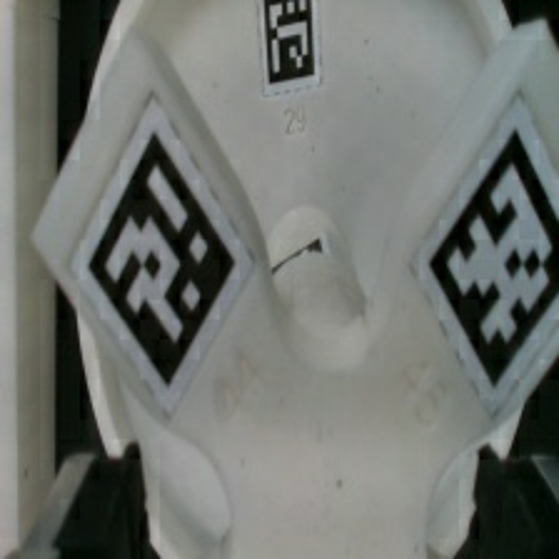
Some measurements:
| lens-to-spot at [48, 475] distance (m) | 0.20 |
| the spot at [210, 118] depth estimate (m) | 0.18 |
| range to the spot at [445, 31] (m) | 0.17 |
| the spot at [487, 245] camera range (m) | 0.07 |
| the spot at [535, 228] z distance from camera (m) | 0.07 |
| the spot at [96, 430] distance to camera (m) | 0.20 |
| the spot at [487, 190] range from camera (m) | 0.07 |
